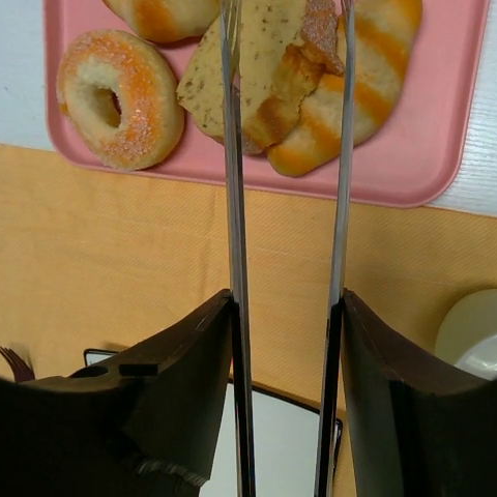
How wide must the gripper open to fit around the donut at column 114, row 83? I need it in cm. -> 8.0cm
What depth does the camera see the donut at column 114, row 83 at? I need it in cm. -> 26.5cm
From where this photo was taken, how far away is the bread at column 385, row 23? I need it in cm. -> 22.1cm
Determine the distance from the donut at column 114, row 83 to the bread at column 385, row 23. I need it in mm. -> 176mm
